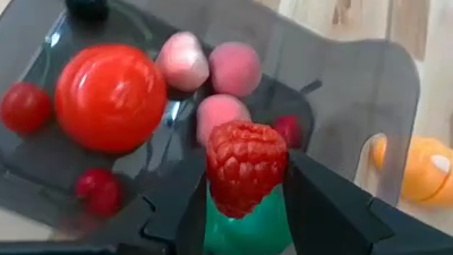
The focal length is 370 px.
Input: If a robot sorting these two by position mixed up its rule and ordered them right-to-left instead of left-to-right, which comes first, the red ball at <110, 98> or the red raspberry at <246, 146>?
Output: The red raspberry.
Input: Turn this picture upside down. Is the orange toy at <437, 179> then on the right or left of the red ball at <110, 98>?
Output: Left.
Input: If I'm facing the camera, should I look to my left or right of the orange toy at <437, 179> to find the red raspberry at <246, 146>?
Output: Right.
Input: In a Cartesian frame with y pointing up over the image, would subtracting the y of the orange toy at <437, 179> from the y of the red ball at <110, 98> give a negative or positive number?
Output: Positive.
